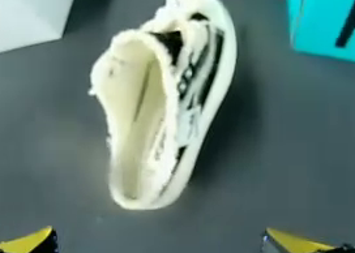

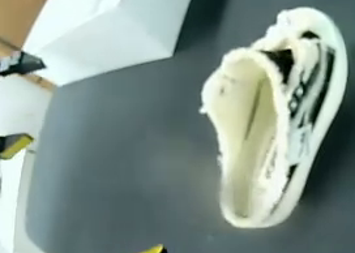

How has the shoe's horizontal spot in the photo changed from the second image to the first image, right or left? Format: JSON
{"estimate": "left"}

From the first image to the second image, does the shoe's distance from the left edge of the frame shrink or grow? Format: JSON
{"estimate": "grow"}

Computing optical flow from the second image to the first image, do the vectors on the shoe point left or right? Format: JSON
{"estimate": "left"}

